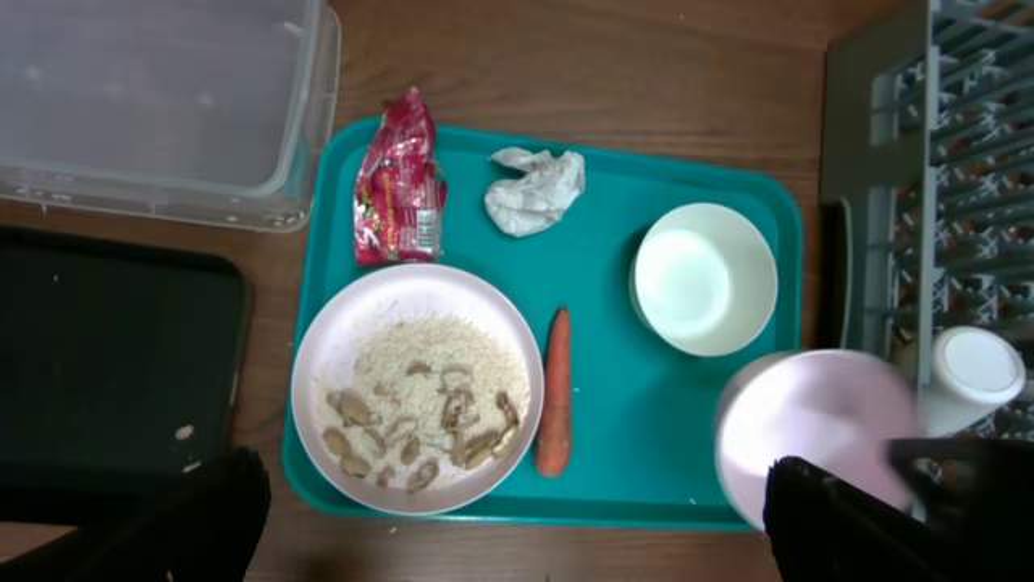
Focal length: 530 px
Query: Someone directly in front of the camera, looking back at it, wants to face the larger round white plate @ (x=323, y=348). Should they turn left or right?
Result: right
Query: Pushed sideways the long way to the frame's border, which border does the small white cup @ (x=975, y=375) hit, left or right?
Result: left
